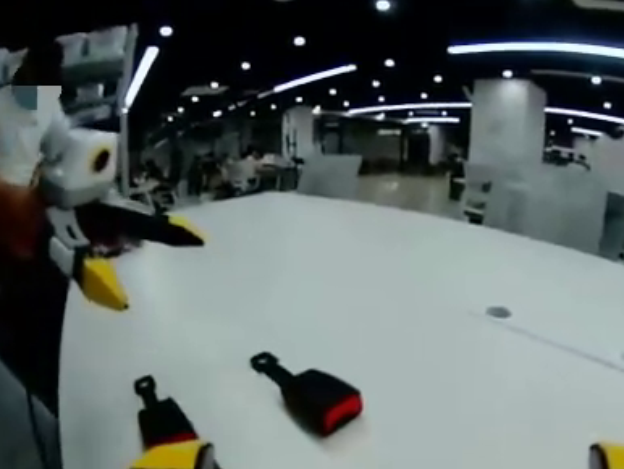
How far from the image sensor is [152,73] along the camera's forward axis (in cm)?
450.9

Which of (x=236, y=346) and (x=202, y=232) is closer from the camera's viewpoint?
(x=236, y=346)

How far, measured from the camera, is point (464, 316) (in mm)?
462

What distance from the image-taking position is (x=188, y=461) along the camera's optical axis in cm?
8.4

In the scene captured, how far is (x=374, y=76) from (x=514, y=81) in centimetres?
241.9

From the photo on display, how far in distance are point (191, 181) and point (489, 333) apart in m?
5.665

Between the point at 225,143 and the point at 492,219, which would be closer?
the point at 492,219

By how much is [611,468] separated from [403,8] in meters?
4.232

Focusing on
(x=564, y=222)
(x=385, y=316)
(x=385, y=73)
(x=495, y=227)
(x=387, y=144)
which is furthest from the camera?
(x=387, y=144)

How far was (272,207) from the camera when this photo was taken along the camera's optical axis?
57.05 inches

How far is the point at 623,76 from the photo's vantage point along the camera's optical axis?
2.720 metres

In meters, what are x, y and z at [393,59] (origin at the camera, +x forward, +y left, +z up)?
(4.802, -1.109, 2.827)

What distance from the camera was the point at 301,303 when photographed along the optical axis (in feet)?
1.764

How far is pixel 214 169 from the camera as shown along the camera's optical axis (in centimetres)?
545.8

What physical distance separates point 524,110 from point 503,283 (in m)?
4.701

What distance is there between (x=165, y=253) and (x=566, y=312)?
0.947 m

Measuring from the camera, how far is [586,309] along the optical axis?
449 millimetres

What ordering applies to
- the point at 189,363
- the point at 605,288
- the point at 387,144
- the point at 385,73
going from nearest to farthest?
the point at 189,363 → the point at 605,288 → the point at 385,73 → the point at 387,144

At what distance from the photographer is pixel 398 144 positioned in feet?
19.519

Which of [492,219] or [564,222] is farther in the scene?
[492,219]

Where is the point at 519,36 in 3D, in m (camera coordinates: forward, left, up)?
(2.950, -2.164, 2.468)

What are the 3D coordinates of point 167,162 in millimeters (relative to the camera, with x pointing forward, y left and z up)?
(5852, 2705, 1400)

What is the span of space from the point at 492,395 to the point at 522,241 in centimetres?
74.9
